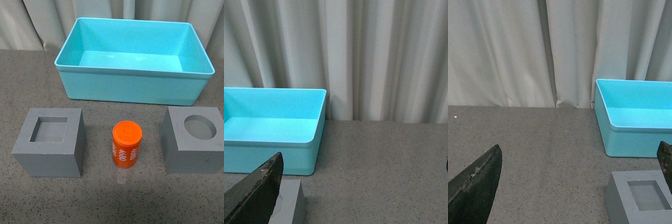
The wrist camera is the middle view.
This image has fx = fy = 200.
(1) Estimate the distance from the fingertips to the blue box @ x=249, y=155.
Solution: 359 mm
